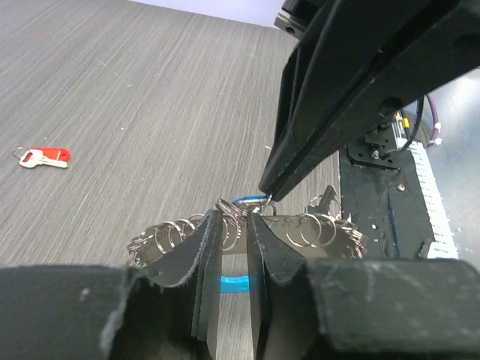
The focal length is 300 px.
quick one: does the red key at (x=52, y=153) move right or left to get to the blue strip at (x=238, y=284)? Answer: right
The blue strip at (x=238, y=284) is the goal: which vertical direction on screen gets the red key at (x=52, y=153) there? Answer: down
